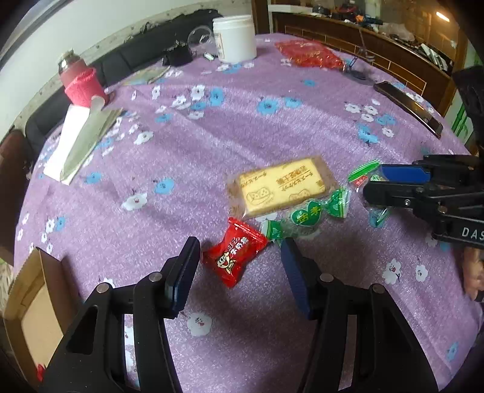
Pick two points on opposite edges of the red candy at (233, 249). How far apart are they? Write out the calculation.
Physical size ≈ 4.0 cm
Endpoints: (215, 272), (252, 226)
Size in pixels = √((252 - 215)² + (272 - 226)²) = 59 px
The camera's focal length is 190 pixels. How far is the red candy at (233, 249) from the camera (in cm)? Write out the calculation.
Distance = focal length × physical size / size in pixels = 190 × 4.0 / 59 = 12.9 cm
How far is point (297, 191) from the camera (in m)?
0.136
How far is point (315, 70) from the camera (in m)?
0.269
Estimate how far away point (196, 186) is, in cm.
16.0
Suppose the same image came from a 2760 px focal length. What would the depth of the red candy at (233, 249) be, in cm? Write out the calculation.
Distance = focal length × physical size / size in pixels = 2760 × 4.0 / 59 = 187.1 cm
